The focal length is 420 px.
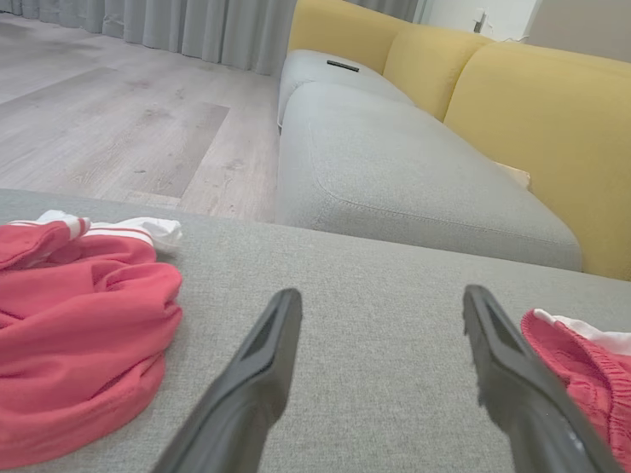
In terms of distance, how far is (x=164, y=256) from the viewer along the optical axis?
1.141 feet

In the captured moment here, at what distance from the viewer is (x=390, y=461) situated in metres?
0.210

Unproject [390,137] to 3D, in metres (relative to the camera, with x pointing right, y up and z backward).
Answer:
(0.171, 0.226, -0.952)

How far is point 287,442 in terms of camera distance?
0.213m

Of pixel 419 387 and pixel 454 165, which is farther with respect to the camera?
pixel 454 165

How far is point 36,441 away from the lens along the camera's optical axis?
0.185 m

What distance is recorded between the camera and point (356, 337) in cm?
29.1

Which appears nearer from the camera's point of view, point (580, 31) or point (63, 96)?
point (580, 31)

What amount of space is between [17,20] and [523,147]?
3.590 metres

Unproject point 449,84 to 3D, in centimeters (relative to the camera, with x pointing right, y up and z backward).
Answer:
(54.8, 62.3, -167.8)

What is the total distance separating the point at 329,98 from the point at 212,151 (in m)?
0.631

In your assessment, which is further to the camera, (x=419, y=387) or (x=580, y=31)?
(x=580, y=31)

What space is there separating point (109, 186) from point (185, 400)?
3.877ft

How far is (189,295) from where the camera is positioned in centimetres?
30.6

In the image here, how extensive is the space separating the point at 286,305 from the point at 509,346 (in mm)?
49

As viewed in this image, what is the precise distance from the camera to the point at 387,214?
0.664 meters

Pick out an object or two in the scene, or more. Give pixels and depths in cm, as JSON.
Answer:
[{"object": "yellow-backed sofa", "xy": [627, 152], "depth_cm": 73.3}, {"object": "wood-plank floor", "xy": [48, 109], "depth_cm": 171.9}]

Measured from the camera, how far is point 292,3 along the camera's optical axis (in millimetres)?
3470
